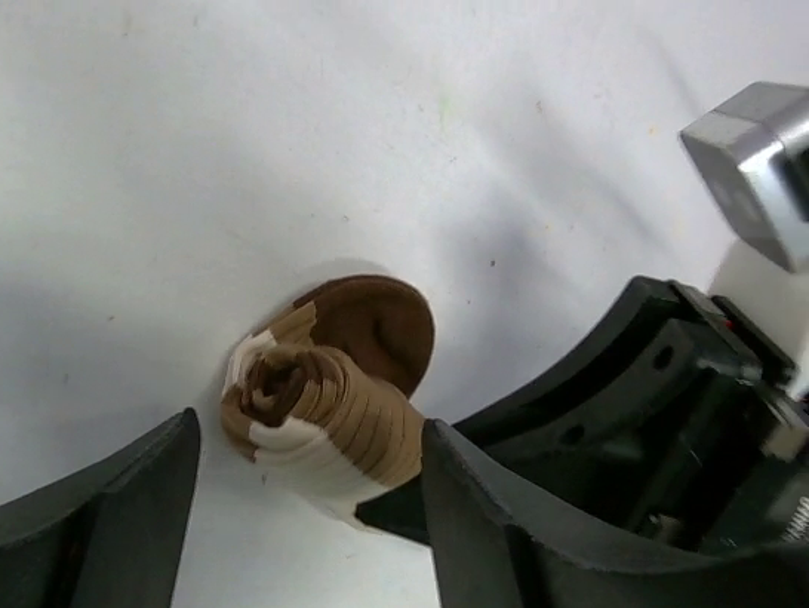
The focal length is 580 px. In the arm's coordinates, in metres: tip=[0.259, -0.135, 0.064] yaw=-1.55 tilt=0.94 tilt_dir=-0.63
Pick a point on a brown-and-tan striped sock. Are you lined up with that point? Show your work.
Brown-and-tan striped sock: pixel (316, 408)
Where the gripper would land, going straight down: (248, 404)
Error right in the picture ≈ 0.012 m
Error up in the picture ≈ 0.001 m
Picture right, in the arm's axes = (cos(yaw), sin(yaw)) = (cos(-1.55), sin(-1.55)) = (0.021, -1.000)
Picture up, in the arm's axes = (-sin(yaw), cos(yaw)) = (1.000, 0.021)
Move = error right · picture right + error up · picture up = 0.012 · (0.021, -1.000) + 0.001 · (1.000, 0.021) = (0.001, -0.012) m
Goal = tip + move = (0.259, -0.135) + (0.001, -0.012) = (0.260, -0.147) m
Length of the move = √(0.001² + (-0.012)²) = 0.012 m
Lined up (within 0.02 m)? 0.012 < 0.02, so yes
